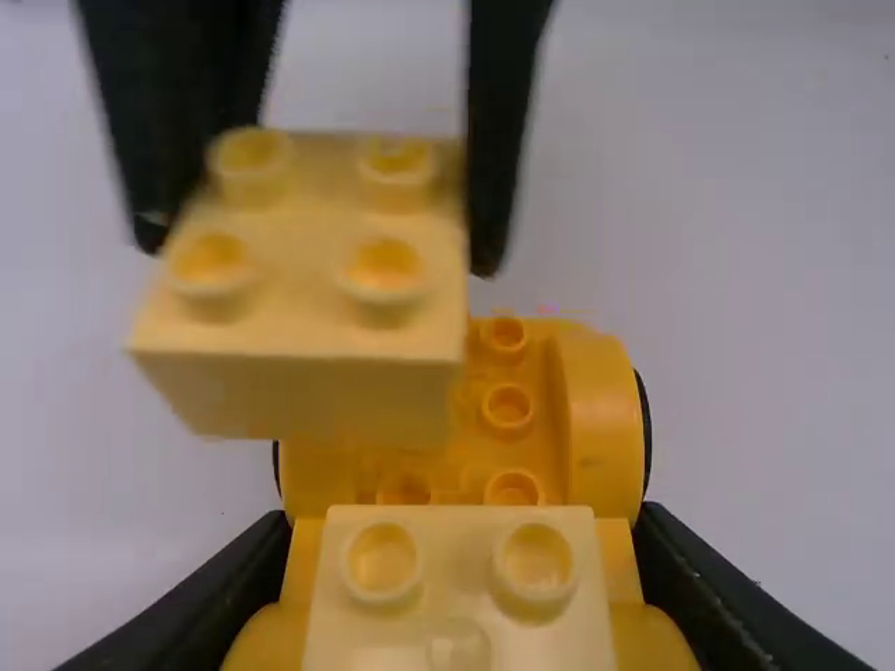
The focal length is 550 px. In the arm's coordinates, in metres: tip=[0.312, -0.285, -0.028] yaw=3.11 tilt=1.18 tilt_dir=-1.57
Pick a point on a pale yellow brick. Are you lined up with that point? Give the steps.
Pale yellow brick: at (460, 579)
Where the gripper would land, going straight down: (462, 538)
Offset right in the picture ≈ 0.003 m
Offset up in the picture ≈ -0.016 m
Picture right, in the arm's axes = (cos(yaw), sin(yaw)) = (cos(3.11), sin(3.11)) = (-1.000, 0.032)
Picture up, in the arm's axes = (-sin(yaw), cos(yaw)) = (-0.032, -1.000)
Move = offset right × picture right + offset up × picture up = 0.003 × (-1.000, 0.032) + (-0.016) × (-0.032, -1.000) = (-0.002, 0.016) m
New position = tip + move = (0.312, -0.285) + (-0.002, 0.016) = (0.310, -0.269) m
Length of the move = √((-0.002)² + 0.016²) = 0.016 m
Lined up (within 0.02 m)? 0.016 < 0.02, so yes
